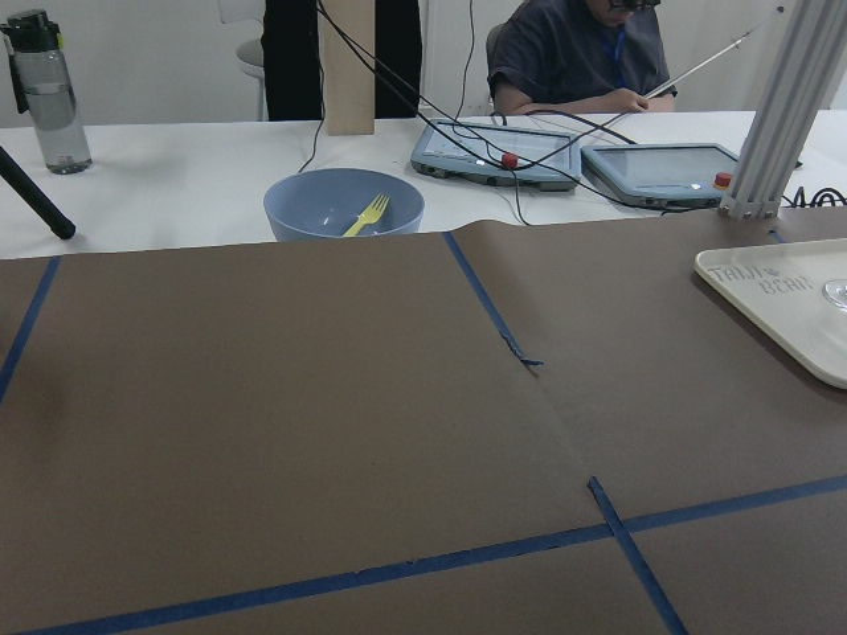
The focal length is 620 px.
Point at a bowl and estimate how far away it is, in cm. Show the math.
Position in the image: (312, 205)
Edge pixels: (265, 208), (422, 197)
Size in pixels = √((422 - 265)² + (208 - 197)²) = 157 px
Physical size ≈ 19.6 cm
Depth = focal length · physical size / size in pixels = 620 · 19.6 / 157 = 77.4 cm
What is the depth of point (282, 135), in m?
1.179
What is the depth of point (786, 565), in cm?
37.7
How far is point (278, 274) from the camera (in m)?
0.602
